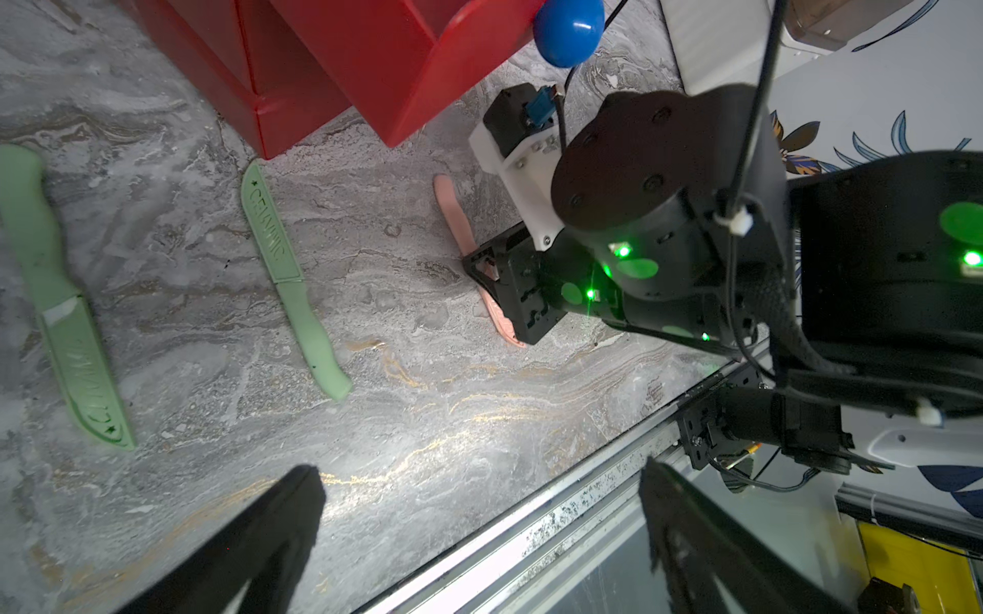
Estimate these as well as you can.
Along the gripper's pointing direction, the green knife at (333, 380) lies ahead of the fingertips by 131 millimeters.
For alignment with the green knife at (333, 380), the direction of travel is left.
